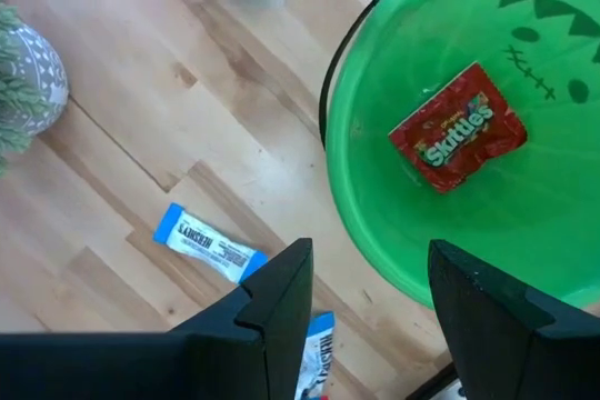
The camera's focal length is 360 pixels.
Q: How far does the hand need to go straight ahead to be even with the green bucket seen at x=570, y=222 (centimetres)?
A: 9.5 centimetres.
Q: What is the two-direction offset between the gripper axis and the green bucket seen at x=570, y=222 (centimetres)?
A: Go 12.0 centimetres right and 3.1 centimetres down.
